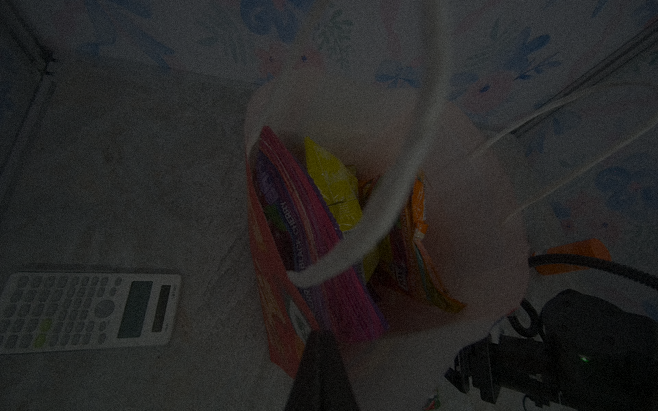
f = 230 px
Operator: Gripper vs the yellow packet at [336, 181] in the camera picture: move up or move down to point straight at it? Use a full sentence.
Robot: For the fingers to point right at the yellow packet at [336, 181], the wrist-cam view says move up.
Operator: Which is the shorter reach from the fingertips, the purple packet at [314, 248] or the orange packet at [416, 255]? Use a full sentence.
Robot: Of the purple packet at [314, 248] and the orange packet at [416, 255], the fingers are closer to the purple packet.
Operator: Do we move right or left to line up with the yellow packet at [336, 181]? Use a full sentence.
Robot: Measured against the claw, the yellow packet at [336, 181] lies right.
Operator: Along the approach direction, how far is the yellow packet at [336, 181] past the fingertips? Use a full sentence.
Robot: Along the gripper's pointing direction, the yellow packet at [336, 181] lies ahead of the fingertips by 11 cm.
